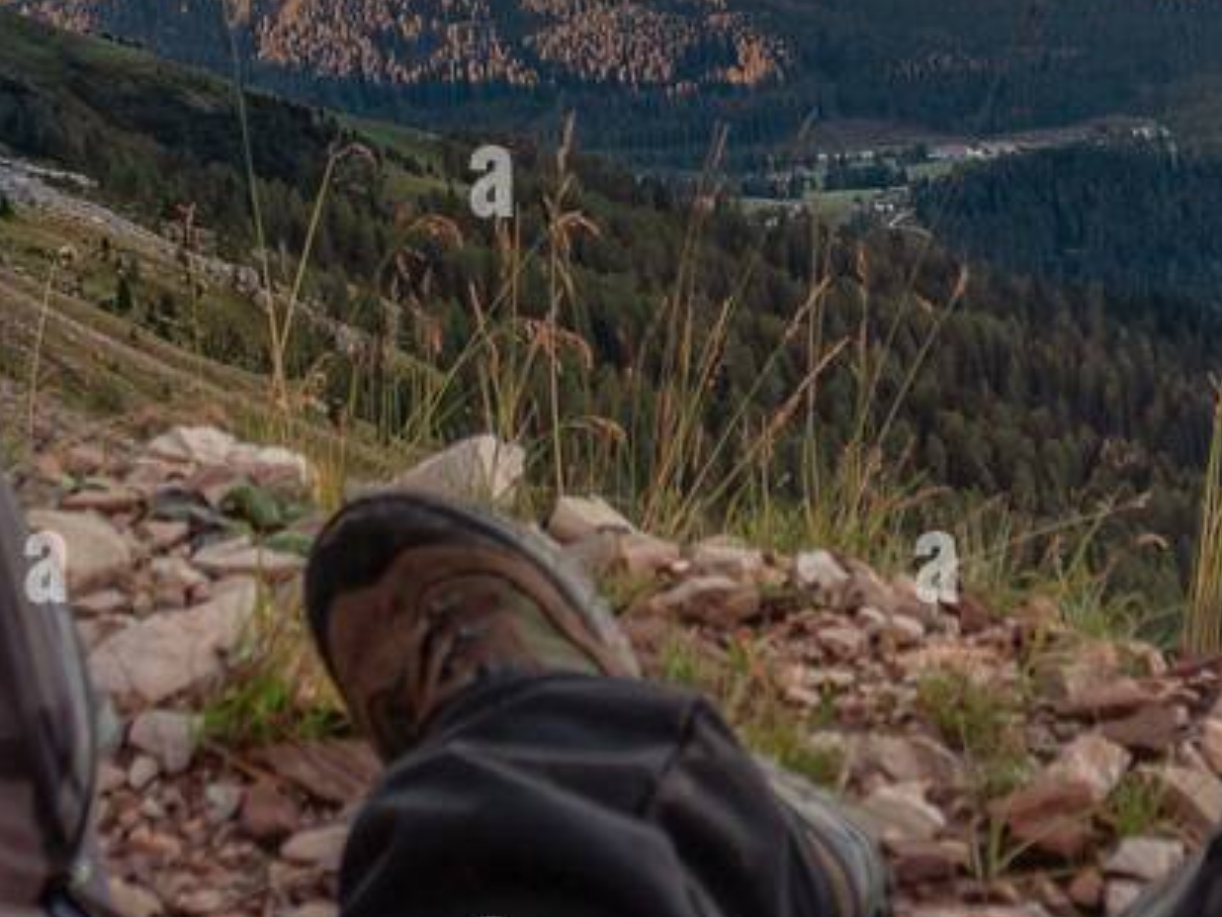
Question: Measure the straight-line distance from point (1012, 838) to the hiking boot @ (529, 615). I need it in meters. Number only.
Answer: 0.43

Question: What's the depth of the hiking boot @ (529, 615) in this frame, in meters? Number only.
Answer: 1.30

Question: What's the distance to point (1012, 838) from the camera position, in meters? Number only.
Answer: 1.66

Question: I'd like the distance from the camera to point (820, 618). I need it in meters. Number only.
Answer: 1.93

